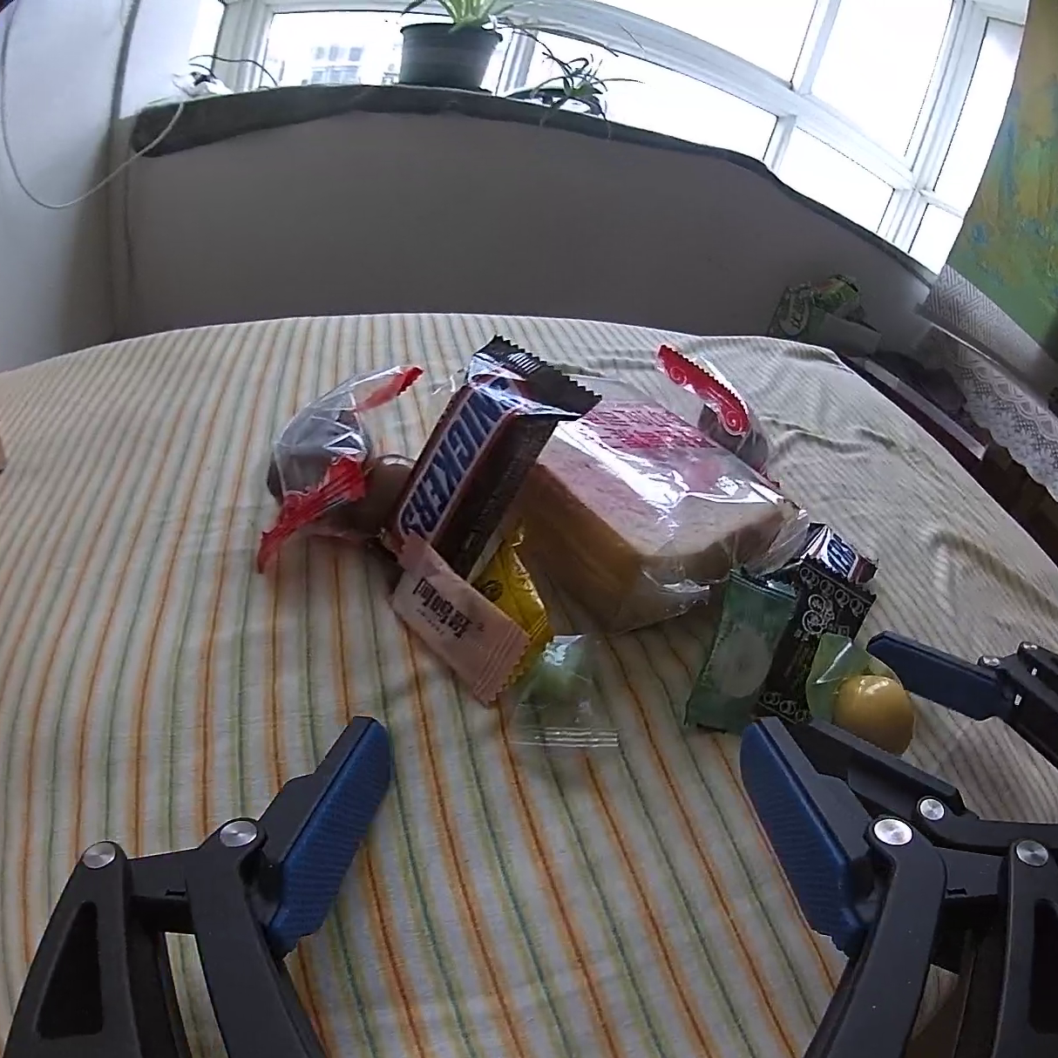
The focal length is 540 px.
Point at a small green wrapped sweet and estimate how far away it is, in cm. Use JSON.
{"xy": [564, 689], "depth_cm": 13.7}
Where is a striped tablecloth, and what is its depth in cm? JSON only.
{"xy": [141, 698], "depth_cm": 10.3}
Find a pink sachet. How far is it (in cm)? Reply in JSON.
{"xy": [459, 628], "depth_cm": 13.5}
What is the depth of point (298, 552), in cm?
15.3
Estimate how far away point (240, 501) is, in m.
0.160
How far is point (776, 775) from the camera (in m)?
0.093
